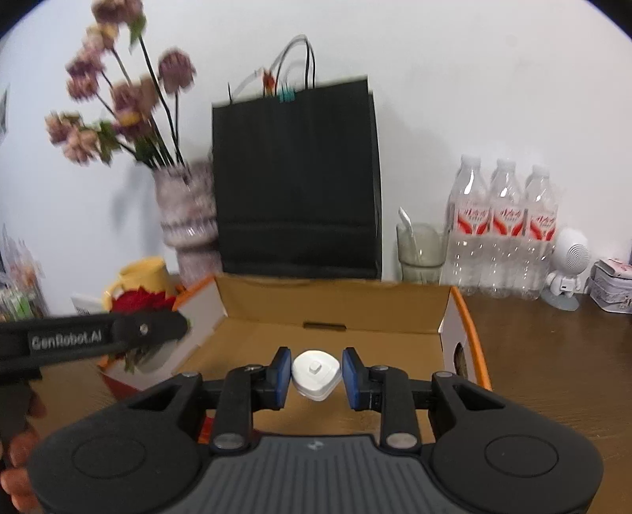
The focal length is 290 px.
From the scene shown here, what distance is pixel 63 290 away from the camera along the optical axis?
0.973 m

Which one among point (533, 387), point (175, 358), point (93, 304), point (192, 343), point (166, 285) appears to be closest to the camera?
point (533, 387)

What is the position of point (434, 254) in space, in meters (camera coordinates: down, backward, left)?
(-0.047, -0.434, -0.184)

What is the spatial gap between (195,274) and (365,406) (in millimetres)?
496

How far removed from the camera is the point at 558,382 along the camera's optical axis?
0.240 metres

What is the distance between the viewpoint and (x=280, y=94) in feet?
1.167

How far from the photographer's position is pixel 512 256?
15.63 inches

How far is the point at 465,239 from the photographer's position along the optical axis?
1.334 ft

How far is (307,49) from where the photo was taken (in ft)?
1.245

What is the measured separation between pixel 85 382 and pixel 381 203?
0.513 metres

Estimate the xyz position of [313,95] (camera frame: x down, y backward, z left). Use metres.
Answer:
(-0.253, -0.337, 0.004)

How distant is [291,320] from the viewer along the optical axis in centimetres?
40.6

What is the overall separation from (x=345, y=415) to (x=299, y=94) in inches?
15.65

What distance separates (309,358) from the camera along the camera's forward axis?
12.6cm

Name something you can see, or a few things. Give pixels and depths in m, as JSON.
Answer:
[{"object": "brown bench", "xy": [553, 356], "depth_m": 0.280}]

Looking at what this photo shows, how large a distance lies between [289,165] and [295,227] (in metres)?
0.090

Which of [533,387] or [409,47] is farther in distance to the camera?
[409,47]

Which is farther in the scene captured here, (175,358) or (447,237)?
(447,237)
